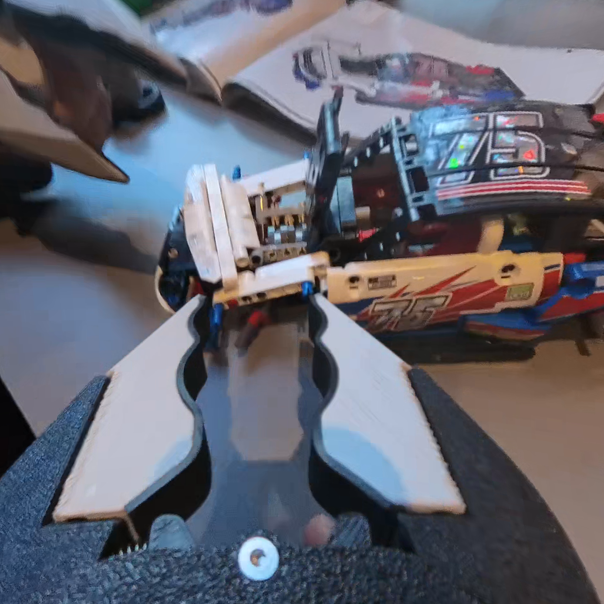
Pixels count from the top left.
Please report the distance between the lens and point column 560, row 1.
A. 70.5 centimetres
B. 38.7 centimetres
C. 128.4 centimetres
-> B
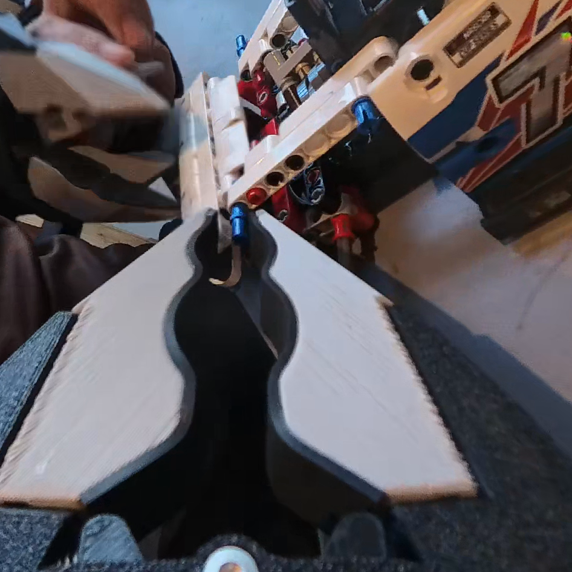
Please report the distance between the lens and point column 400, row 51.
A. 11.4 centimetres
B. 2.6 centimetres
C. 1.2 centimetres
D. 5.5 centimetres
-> A
